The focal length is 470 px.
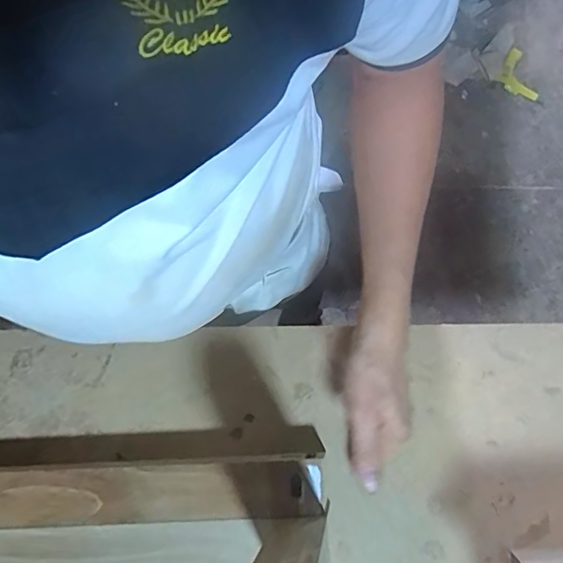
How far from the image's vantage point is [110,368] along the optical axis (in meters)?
0.545

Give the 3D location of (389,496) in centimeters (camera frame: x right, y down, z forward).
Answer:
(10.9, 20.8, 46.7)

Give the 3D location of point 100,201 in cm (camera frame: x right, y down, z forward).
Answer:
(-9.5, -4.4, 26.1)

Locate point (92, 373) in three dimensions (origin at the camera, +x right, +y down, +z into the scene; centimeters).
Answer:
(-19.8, 9.6, 54.7)

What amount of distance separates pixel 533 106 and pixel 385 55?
1.384 meters

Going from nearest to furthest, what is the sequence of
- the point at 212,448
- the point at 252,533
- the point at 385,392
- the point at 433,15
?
the point at 433,15, the point at 385,392, the point at 252,533, the point at 212,448

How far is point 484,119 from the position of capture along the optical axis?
1395 millimetres

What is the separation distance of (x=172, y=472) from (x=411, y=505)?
0.229m

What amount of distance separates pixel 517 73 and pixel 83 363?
62.69 inches

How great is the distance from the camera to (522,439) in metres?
0.458

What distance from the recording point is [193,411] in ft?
1.711

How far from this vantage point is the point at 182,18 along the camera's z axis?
19.1 cm

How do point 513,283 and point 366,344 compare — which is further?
point 513,283

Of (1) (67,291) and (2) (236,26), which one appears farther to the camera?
(1) (67,291)

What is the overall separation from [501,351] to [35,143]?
1.459 ft

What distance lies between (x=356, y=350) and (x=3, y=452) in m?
0.392

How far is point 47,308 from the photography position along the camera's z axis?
1.153 feet

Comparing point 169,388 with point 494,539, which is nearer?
point 494,539

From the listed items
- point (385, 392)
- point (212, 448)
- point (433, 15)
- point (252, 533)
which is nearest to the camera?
point (433, 15)

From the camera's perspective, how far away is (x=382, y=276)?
386 millimetres

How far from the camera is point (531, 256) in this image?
1.300 meters

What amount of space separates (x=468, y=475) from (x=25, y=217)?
1.439 feet

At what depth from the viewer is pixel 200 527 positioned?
45.7 centimetres
